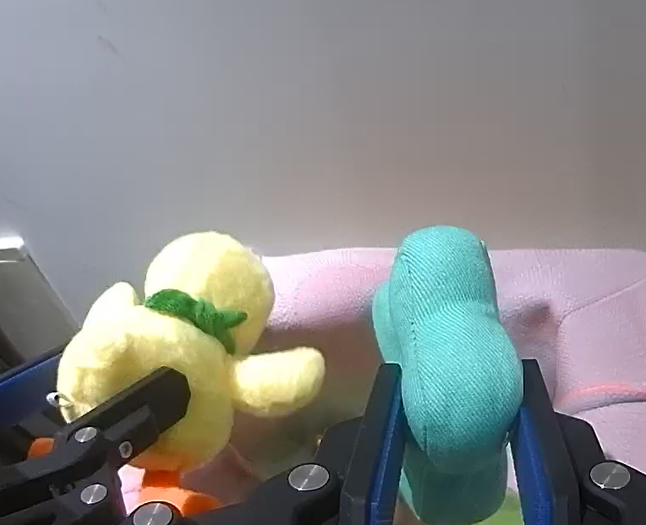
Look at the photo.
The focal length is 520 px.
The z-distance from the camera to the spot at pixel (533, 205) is 37.4 cm.
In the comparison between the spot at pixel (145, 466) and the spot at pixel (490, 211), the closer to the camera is the spot at pixel (145, 466).
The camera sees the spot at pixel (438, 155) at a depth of 37.3 cm.
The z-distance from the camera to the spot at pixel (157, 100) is 42.0 cm.
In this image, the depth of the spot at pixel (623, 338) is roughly 20.1 cm.
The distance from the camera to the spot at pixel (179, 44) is 37.7 cm.
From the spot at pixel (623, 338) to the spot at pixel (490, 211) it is 20.3 cm.
